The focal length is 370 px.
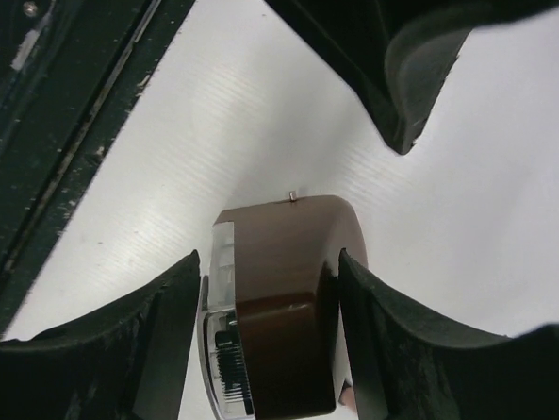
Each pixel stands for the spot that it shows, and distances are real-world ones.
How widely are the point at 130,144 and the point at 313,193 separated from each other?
0.16 m

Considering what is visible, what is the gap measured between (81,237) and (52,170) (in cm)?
6.2

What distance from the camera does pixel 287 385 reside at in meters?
0.11

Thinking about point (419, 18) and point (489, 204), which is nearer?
point (419, 18)

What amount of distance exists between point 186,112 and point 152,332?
0.801 feet

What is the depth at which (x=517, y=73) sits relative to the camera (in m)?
0.29

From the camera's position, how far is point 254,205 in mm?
304

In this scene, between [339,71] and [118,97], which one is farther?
[118,97]

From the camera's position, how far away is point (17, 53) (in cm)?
30.6

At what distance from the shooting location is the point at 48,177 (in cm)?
31.5

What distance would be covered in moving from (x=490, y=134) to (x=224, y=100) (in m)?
0.22

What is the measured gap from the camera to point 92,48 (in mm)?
306

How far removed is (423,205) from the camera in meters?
0.30

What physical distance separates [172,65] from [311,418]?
12.39 inches

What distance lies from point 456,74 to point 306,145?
0.435 ft

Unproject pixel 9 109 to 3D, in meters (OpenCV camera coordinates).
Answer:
(-0.225, -0.084, 0.309)

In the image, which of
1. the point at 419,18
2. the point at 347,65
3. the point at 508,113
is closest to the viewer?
the point at 419,18

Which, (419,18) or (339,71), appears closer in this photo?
(419,18)

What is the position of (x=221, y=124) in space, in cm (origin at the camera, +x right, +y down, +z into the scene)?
(-4.8, -7.0, 30.3)

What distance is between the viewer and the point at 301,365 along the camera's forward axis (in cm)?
11.0

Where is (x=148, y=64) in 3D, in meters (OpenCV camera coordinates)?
(-0.109, -0.121, 0.309)

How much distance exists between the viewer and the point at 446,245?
0.977 ft

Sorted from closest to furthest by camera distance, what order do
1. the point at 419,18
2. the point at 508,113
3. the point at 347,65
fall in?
the point at 419,18 < the point at 347,65 < the point at 508,113
